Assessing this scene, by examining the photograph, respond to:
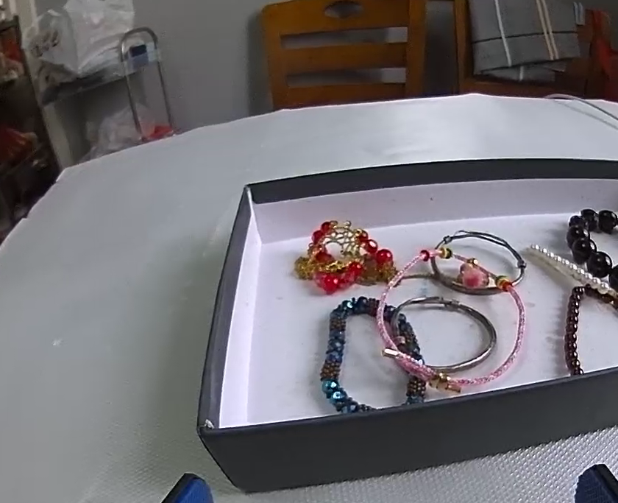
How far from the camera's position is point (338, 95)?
1159 mm

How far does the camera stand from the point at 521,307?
0.615 ft

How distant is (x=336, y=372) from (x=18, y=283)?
287 mm

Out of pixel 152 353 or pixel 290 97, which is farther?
pixel 290 97

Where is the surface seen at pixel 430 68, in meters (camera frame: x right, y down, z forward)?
(0.297, -0.502, 1.116)

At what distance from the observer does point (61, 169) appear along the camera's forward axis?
4.214 feet

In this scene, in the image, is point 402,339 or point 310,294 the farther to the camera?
point 310,294

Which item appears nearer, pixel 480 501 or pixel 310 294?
pixel 480 501

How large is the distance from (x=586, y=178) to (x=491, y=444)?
0.685 ft

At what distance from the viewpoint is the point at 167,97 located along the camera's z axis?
3.901 feet

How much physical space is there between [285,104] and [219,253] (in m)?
0.988

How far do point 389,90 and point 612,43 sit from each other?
698 millimetres

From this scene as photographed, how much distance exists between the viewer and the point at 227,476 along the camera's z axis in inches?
5.44

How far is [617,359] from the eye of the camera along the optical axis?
16.3 cm

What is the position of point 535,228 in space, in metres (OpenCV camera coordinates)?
(0.138, -0.019, 0.256)

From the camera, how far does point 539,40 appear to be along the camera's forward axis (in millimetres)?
971

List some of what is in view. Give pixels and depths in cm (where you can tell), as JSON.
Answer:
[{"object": "blue sequin bracelet", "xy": [356, 353]}, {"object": "garnet bead bracelet", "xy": [572, 325]}, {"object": "shallow dark grey box", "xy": [470, 430], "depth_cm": 12.8}, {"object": "pearl clip", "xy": [566, 268], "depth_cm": 21.1}, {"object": "pink cord bracelet", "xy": [452, 334]}]

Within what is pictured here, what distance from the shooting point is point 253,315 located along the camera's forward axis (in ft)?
0.741
